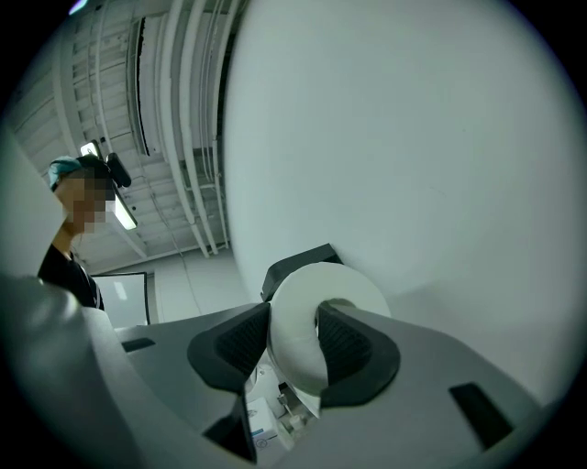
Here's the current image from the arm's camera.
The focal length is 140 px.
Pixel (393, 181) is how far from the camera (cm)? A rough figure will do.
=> 11 centimeters
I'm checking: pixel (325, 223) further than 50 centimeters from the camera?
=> no
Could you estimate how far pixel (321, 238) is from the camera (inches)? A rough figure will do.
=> 9 inches
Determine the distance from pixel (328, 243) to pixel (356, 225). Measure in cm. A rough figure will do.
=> 5 centimeters
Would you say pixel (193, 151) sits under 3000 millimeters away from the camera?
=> yes
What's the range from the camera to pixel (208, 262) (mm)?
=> 2357 millimeters
